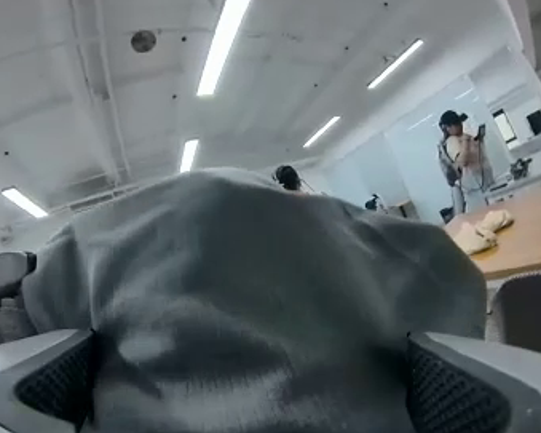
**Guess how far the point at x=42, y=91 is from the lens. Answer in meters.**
~1.86 m

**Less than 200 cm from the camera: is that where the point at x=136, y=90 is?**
no

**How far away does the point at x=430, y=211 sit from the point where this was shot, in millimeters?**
~4906 mm

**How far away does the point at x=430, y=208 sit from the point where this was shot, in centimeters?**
~488 cm

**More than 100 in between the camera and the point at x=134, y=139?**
yes

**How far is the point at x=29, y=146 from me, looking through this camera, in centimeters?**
~236 cm

